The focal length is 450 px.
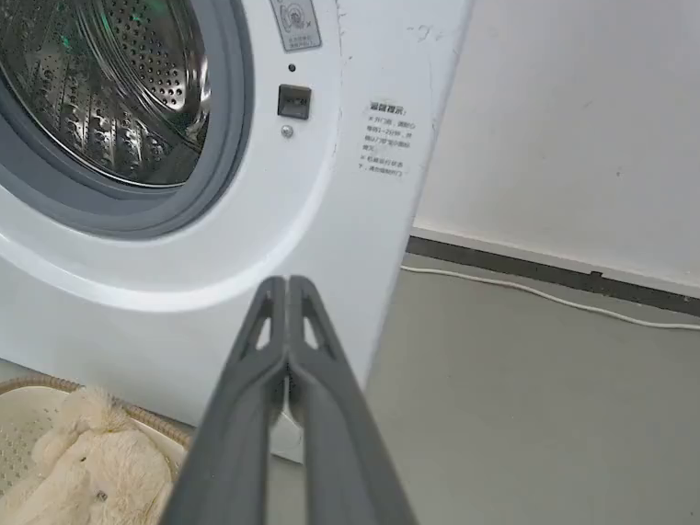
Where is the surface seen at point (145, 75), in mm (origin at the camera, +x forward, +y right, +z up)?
(644, -310, 286)

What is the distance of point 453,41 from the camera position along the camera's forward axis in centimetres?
25.6

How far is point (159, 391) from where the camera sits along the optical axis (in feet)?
1.78

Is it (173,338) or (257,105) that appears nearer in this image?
(257,105)

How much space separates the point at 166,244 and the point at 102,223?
71 millimetres

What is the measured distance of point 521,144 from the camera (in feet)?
2.70

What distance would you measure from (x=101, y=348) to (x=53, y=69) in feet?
1.13

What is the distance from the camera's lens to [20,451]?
1.579 ft

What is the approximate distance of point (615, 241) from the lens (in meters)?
0.89

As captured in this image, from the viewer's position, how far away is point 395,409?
2.283 ft

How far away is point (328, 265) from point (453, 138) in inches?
21.98

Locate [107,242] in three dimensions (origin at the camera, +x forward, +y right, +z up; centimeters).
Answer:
(42.7, -24.7, 2.1)

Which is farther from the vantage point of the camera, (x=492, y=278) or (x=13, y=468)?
(x=492, y=278)

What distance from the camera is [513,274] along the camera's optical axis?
3.156 ft

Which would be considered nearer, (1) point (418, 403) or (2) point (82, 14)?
(2) point (82, 14)

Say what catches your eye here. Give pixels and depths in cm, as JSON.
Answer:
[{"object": "plush", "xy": [84, 497], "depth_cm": 37.4}]

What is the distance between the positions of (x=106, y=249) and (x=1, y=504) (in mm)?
282

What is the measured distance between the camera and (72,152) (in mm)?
479
